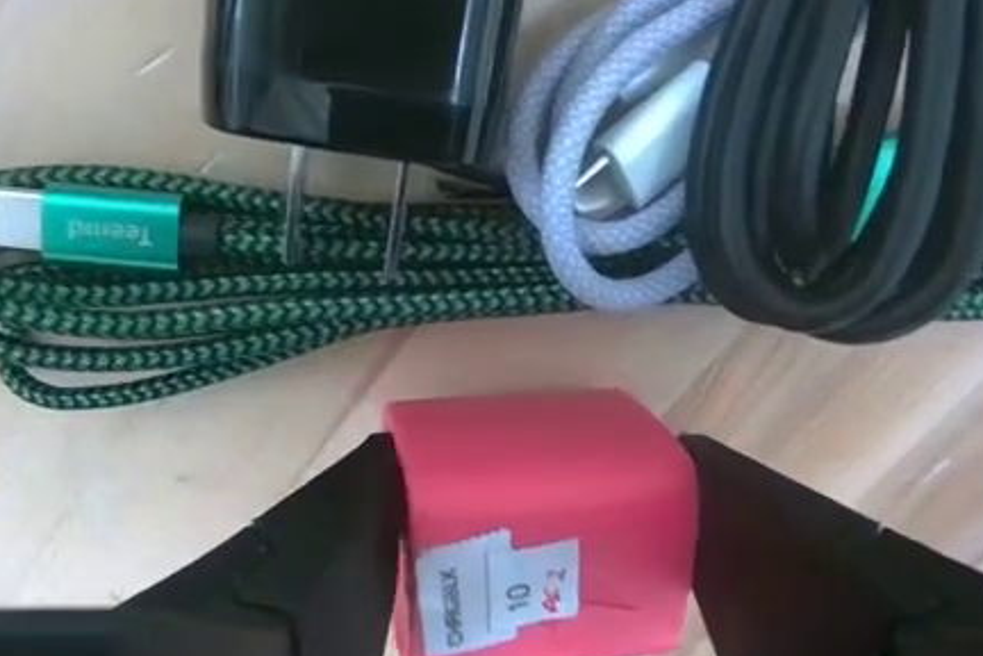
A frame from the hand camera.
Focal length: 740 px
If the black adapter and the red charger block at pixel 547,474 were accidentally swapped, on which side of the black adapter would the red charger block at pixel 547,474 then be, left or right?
Left
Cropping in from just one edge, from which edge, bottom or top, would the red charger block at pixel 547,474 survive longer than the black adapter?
Top
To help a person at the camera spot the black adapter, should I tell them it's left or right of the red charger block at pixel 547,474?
Left
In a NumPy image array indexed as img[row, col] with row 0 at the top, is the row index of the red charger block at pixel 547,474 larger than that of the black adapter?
Yes
